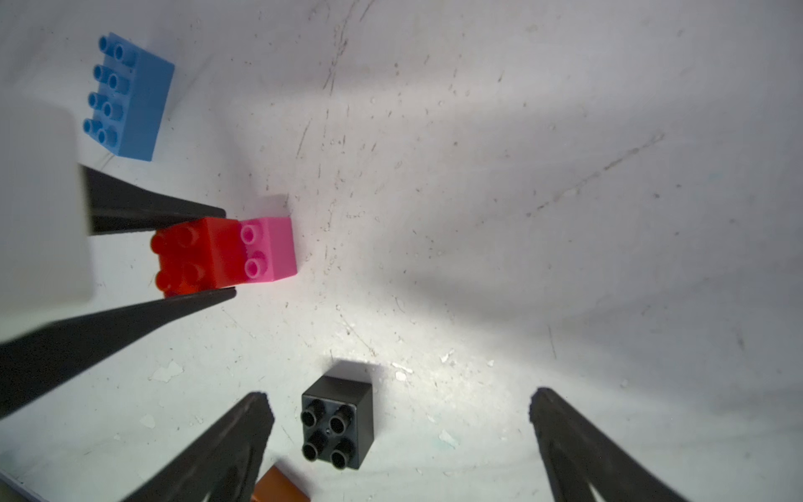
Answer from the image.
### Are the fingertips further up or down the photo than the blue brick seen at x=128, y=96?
Down.

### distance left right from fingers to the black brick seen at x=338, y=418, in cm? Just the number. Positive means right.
-3

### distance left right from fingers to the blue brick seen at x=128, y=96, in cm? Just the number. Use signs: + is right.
-16

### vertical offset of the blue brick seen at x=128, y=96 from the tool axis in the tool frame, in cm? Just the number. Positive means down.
-9

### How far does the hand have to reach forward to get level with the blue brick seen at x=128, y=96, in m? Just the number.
0.13

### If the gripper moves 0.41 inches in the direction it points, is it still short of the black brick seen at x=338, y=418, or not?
Yes.

